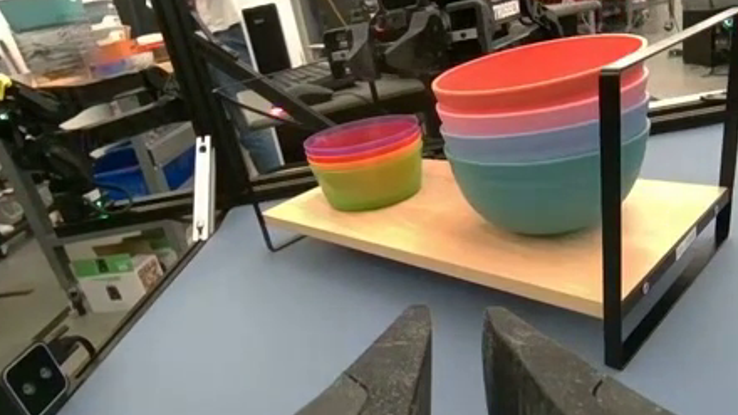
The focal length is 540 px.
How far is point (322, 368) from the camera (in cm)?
38.9
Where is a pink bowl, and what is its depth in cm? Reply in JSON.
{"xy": [465, 125], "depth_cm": 35.5}
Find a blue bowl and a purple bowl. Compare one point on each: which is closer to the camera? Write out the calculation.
Blue bowl: at (537, 199), depth ≈ 35.5 cm
Purple bowl: at (361, 130), depth ≈ 58.1 cm
Compare the depths: 35.5 < 58.1
Answer: blue bowl
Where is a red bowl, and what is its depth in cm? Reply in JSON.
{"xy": [540, 88], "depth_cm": 31.9}
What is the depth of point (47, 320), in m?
2.660
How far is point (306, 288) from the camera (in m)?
0.507
